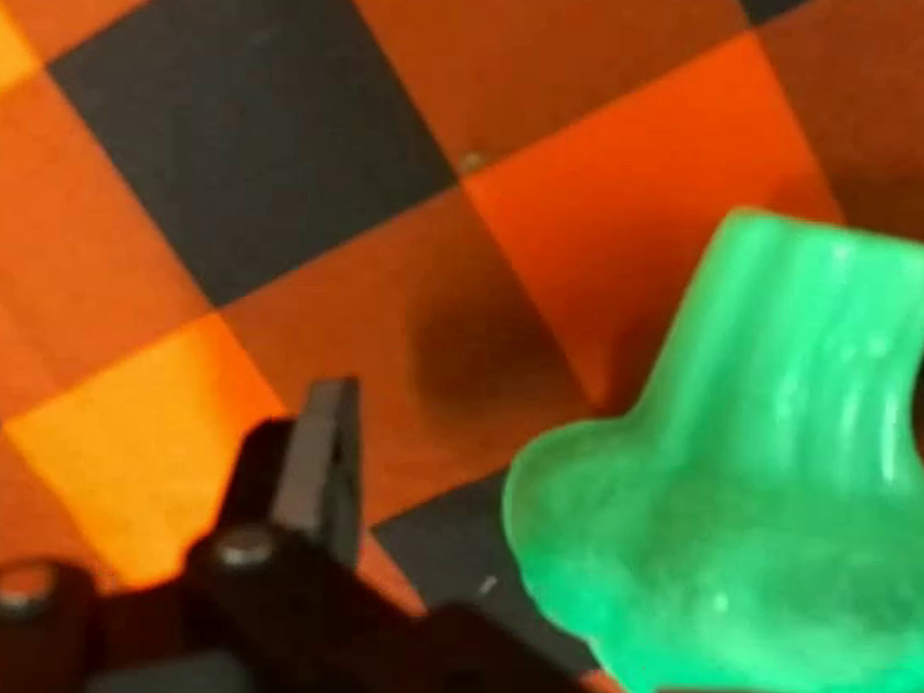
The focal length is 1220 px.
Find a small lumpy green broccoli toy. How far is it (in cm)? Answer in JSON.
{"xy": [744, 543], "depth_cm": 12.8}
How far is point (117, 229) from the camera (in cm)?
17.0
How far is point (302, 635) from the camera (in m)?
0.10
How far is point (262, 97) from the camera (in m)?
0.16
